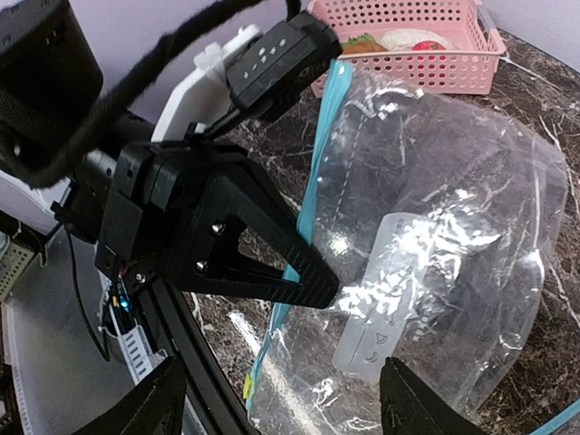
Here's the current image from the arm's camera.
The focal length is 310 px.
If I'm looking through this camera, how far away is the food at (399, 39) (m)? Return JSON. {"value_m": 0.399}
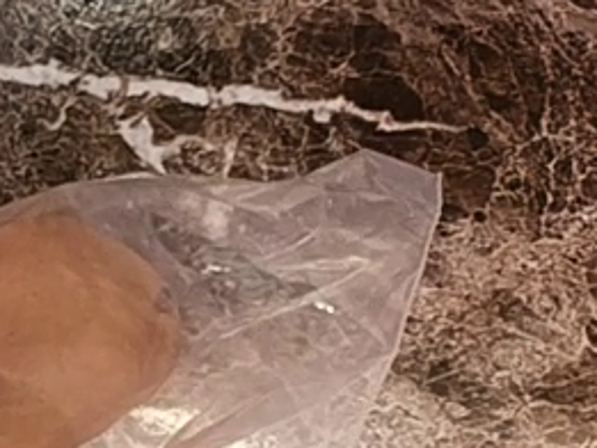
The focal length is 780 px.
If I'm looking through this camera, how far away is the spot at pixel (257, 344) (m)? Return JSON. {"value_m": 0.216}
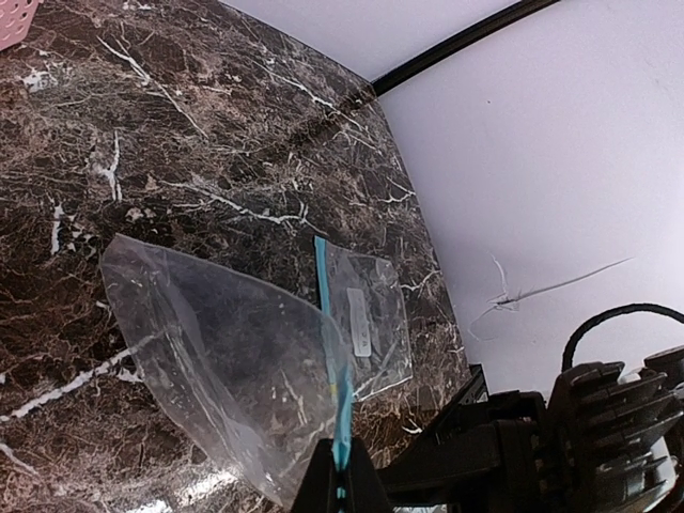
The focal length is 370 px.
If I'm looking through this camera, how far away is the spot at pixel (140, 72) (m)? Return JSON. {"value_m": 0.312}
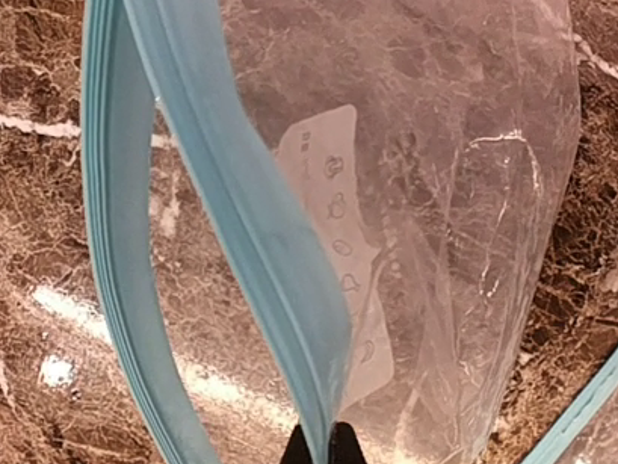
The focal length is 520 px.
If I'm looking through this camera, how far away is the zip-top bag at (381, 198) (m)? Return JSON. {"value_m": 0.210}
